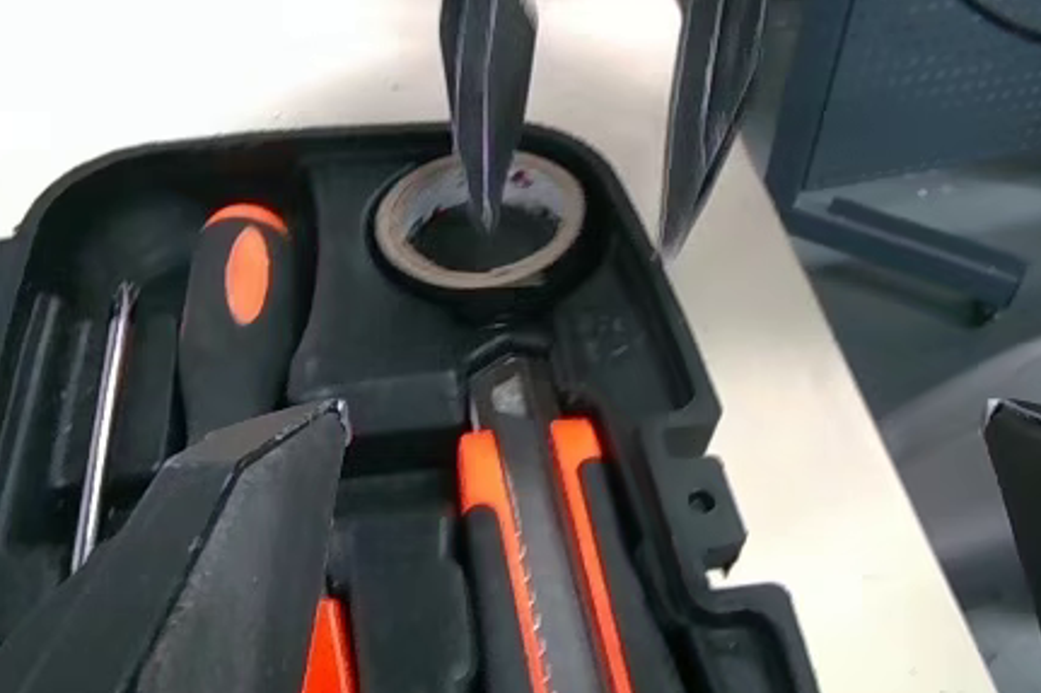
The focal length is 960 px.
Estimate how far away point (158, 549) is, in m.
0.068
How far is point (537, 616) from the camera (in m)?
0.168
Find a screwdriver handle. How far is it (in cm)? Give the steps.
Pixel: (240, 332)
Edges: (185, 317), (297, 334)
Span in the image = √((297 − 185)² + (334 − 317)²) = 113 px
Real span ≈ 2.3 cm
Depth = focal length × real span / span in the image = 960 × 2.3 / 113 = 19.5 cm
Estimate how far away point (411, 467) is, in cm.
19.5
